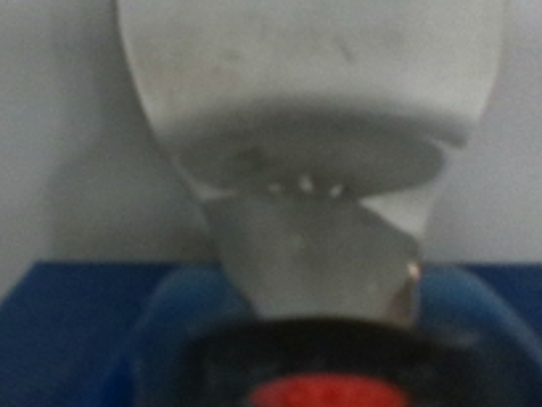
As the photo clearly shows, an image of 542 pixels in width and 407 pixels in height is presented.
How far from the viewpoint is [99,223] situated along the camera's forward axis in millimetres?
92

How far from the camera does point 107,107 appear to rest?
9.2cm

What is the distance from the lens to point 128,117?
0.303 feet

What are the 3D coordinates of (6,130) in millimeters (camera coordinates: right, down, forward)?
(-30, -8, 90)

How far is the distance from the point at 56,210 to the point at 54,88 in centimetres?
1.4

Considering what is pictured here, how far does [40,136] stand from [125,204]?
12 millimetres

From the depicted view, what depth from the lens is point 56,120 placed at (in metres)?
0.090

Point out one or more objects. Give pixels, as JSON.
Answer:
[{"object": "metal spatula", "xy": [313, 56]}, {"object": "black handle", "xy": [334, 395]}]

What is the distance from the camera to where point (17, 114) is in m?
0.090

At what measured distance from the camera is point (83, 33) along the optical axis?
0.301 feet

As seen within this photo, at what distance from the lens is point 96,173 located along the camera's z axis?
3.62 inches

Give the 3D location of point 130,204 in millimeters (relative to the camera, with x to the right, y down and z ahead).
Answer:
(-16, 0, 93)

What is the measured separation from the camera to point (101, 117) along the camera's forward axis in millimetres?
92
